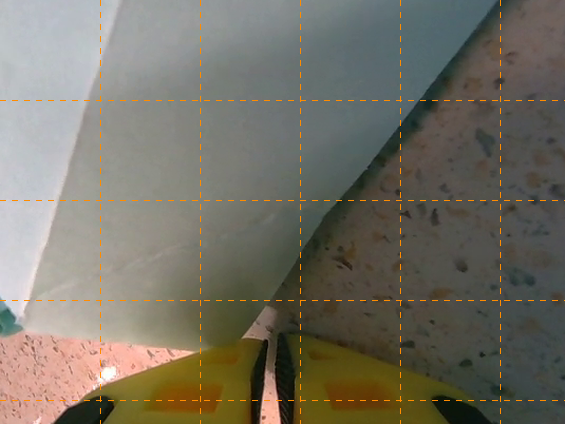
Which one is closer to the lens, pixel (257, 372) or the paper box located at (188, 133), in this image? Should be the paper box located at (188, 133).
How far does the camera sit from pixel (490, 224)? I'd say 0.068 m.
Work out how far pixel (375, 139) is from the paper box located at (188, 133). 0.029 m or so.
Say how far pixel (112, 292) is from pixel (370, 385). Just about 0.046 m.
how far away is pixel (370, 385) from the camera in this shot Roughly 0.071 m from the viewpoint.
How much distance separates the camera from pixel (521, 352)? 0.070 m.
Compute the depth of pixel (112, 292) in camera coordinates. About 0.066 m.
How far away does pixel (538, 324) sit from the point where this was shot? Approximately 0.068 m.
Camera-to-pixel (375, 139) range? It's roughly 0.064 m from the lens.
